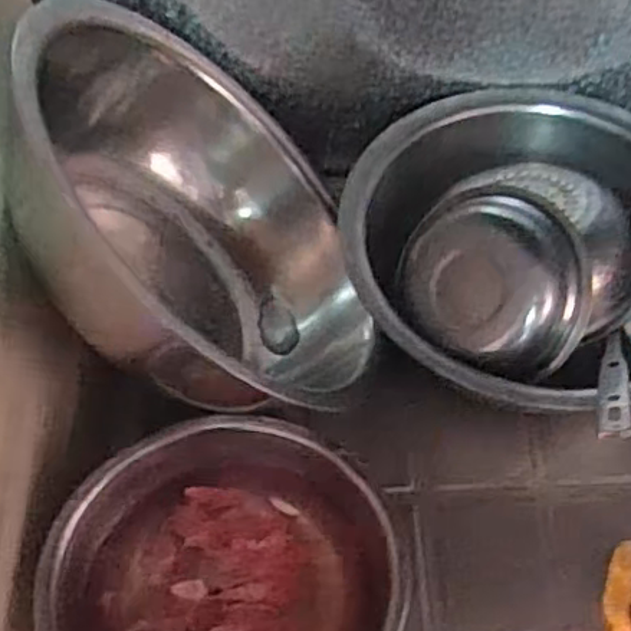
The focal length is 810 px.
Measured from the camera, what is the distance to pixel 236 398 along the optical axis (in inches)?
24.79

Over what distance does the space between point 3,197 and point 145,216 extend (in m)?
0.179

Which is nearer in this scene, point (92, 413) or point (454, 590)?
point (454, 590)

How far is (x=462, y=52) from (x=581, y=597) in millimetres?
487

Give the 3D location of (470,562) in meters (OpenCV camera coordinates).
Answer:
(0.121, 0.194, 0.608)

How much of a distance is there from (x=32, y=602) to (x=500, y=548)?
340 millimetres

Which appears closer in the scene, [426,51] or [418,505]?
[418,505]

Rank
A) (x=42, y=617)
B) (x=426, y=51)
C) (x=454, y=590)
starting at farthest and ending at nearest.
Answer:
1. (x=426, y=51)
2. (x=454, y=590)
3. (x=42, y=617)

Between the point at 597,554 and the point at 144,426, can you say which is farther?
the point at 144,426

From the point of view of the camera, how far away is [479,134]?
2.819 feet

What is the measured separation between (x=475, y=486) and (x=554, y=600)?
0.109 meters

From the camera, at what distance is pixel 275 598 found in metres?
0.573

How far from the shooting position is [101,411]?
0.710m

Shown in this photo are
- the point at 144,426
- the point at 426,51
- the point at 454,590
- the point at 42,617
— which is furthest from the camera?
the point at 426,51

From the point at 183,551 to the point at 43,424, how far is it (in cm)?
13.5

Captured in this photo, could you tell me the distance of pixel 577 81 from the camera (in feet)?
2.574

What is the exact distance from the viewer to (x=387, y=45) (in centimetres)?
75.9

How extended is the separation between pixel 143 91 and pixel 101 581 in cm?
35.0

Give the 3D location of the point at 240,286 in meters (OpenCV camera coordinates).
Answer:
(-0.066, -0.022, 0.767)

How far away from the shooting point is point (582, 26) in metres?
0.742

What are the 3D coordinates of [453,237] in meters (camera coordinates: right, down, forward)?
(0.108, -0.058, 0.641)

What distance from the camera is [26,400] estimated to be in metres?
0.573

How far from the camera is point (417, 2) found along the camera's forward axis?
28.56 inches
